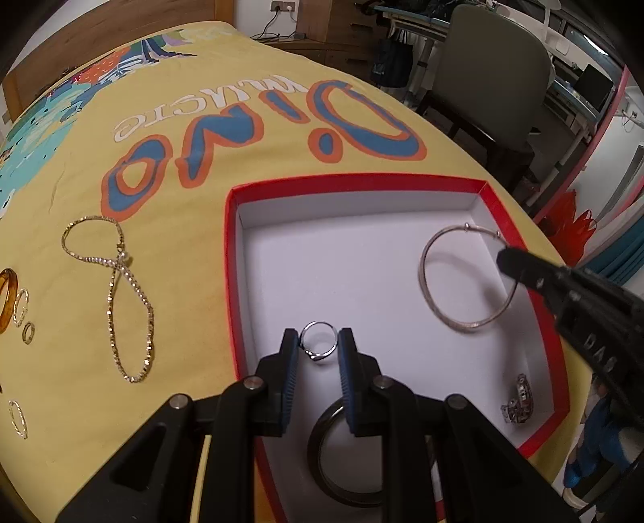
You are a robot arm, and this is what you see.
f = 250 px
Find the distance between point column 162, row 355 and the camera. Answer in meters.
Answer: 0.116 m
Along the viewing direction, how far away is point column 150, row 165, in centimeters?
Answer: 18.2 cm
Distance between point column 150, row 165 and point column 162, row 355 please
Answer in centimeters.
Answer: 17.9 cm
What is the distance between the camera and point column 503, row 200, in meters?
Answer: 0.240 m
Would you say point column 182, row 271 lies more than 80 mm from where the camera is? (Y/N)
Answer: Y
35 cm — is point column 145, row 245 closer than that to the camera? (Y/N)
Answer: Y
